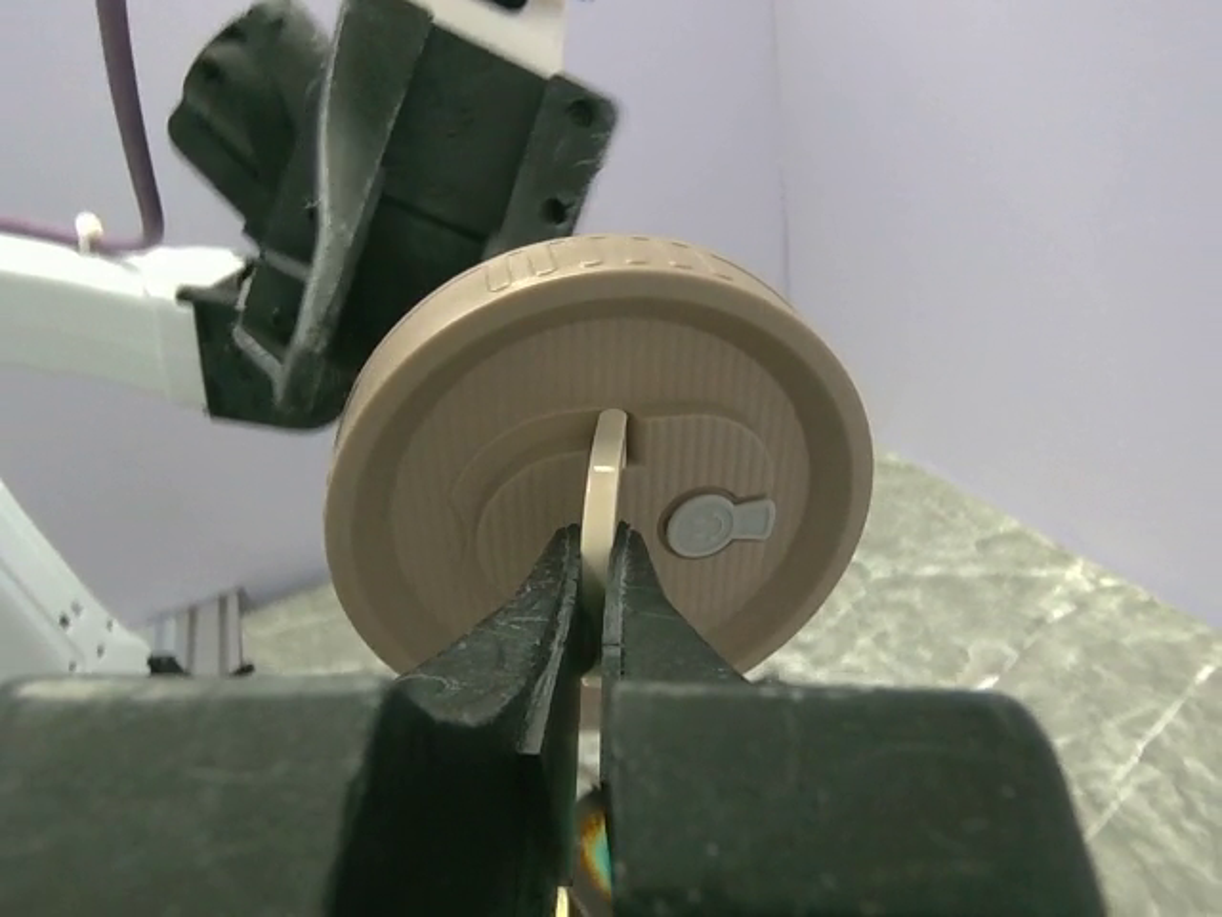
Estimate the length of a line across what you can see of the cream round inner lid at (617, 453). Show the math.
True size ≈ 10.9 cm
Edge pixels: (334, 455), (871, 452)
Apparent size = √((871 − 334)² + (455 − 452)²) = 537 px
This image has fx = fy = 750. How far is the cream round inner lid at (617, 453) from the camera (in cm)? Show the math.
Depth = focal length × true size ÷ apparent size = 750 × 10.9 ÷ 537 = 15.2 cm
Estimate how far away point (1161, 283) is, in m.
0.538
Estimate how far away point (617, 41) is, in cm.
74.7
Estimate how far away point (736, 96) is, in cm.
82.5
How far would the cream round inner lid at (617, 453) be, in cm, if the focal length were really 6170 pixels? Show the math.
Depth = focal length × true size ÷ apparent size = 6170 × 10.9 ÷ 537 = 125.2 cm
